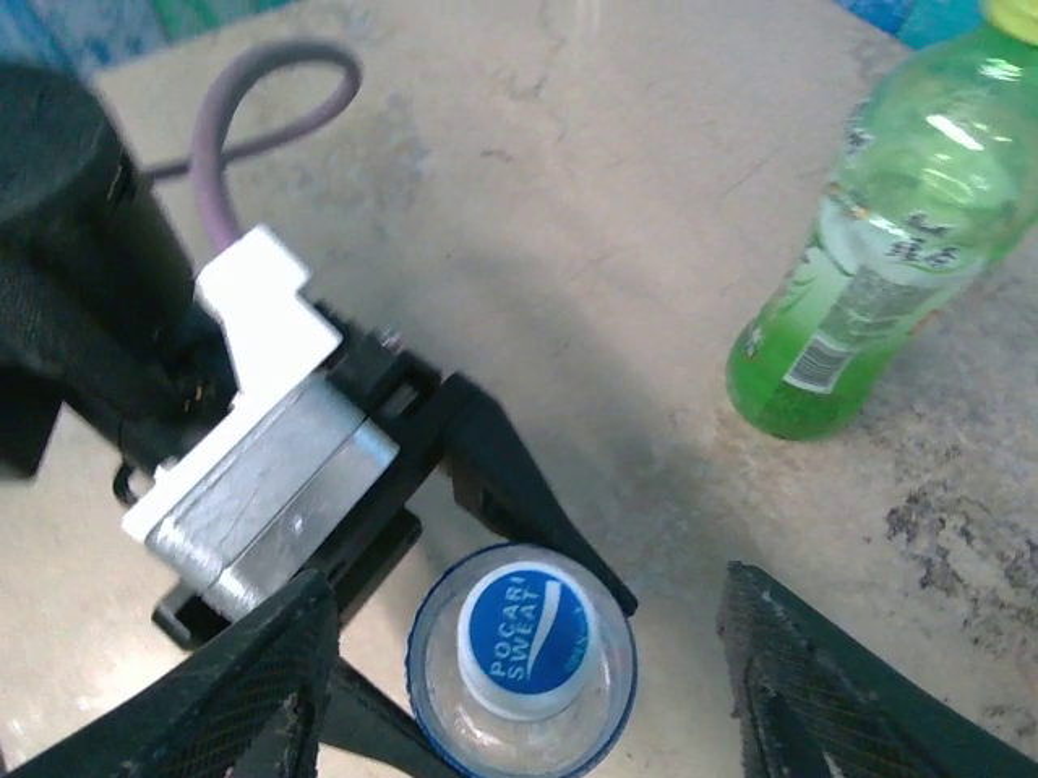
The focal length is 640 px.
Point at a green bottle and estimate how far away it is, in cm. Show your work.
Location: (858, 274)
Opposite edges: (832, 168), (960, 290)
Apparent span = √((960 - 832)² + (290 - 168)²) = 177 px
Physical span ≈ 6.3 cm
Depth = focal length · physical span / apparent span = 640 · 6.3 / 177 = 22.8 cm
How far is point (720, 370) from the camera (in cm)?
35.0
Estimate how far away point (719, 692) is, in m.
0.270
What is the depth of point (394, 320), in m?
0.368
